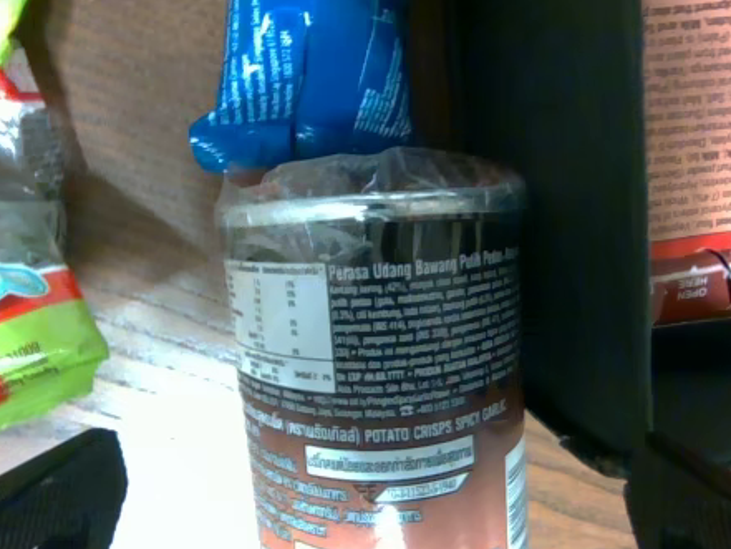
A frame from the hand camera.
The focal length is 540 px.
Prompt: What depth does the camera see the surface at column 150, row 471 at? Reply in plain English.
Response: The depth is 15.9 cm.

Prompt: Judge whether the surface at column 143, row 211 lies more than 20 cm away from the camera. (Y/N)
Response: N

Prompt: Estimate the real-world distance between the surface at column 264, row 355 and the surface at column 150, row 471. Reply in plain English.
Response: 8.5 cm

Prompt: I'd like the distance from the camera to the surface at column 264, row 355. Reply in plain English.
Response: I'd say 10.2 cm.

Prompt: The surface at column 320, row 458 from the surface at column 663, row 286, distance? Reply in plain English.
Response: My estimate is 8.9 cm.

